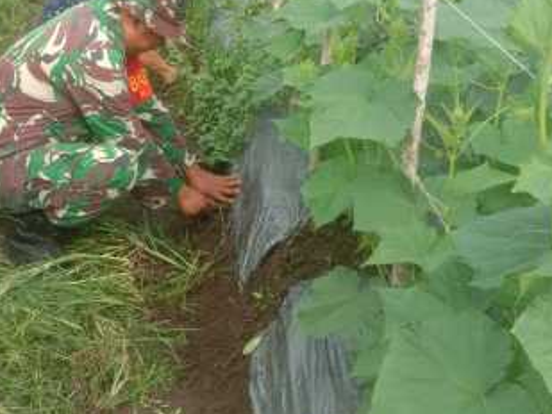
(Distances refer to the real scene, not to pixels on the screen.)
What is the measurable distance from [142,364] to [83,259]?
2.09 feet

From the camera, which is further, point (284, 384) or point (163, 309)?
point (163, 309)

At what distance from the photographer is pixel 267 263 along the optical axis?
133 inches

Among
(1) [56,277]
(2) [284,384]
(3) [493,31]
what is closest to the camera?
(3) [493,31]

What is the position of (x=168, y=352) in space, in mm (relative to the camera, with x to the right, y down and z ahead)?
(-382, 516, 3349)

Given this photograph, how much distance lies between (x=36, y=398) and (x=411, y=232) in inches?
60.9

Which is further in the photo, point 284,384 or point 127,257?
point 127,257

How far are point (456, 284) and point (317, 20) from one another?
113cm

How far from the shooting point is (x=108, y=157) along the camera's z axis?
364 cm

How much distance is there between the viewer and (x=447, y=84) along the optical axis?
94.9 inches

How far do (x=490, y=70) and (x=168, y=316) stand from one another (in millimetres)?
1679

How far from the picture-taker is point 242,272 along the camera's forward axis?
3.48 m

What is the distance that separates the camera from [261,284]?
339 centimetres

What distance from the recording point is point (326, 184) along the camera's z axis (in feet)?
8.38

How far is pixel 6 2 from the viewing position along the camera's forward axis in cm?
578

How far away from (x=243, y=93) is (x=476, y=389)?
2660 mm

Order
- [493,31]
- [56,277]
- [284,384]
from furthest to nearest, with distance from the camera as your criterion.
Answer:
[56,277] > [284,384] > [493,31]

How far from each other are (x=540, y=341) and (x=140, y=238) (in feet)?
8.83

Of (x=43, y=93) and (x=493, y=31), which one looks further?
(x=43, y=93)

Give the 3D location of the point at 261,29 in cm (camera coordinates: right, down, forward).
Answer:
(-6, -78, 411)

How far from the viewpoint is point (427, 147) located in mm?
2431

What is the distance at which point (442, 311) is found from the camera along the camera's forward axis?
5.81 feet

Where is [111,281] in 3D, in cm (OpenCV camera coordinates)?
(-62, 28, 355)
